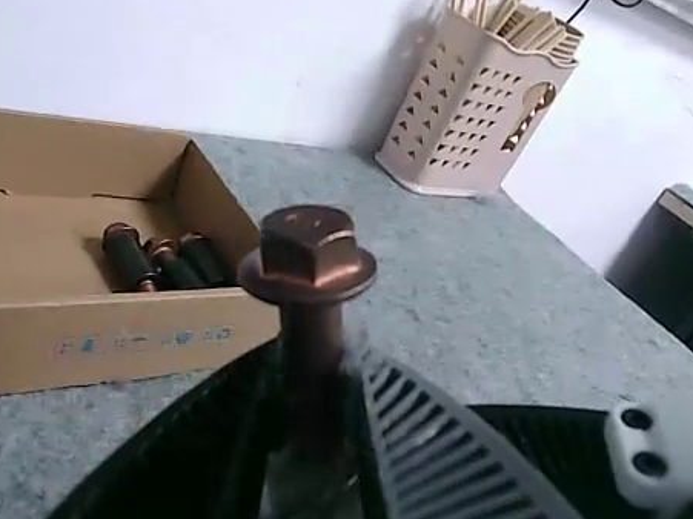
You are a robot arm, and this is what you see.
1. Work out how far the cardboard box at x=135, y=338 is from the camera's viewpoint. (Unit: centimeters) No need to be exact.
29
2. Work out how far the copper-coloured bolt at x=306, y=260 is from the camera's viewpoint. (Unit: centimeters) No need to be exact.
11
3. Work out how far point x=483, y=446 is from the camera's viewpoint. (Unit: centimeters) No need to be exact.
10
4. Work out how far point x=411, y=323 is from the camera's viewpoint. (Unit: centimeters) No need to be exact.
46
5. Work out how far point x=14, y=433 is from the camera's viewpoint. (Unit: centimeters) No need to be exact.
26
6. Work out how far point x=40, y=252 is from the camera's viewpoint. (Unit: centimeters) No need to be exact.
35
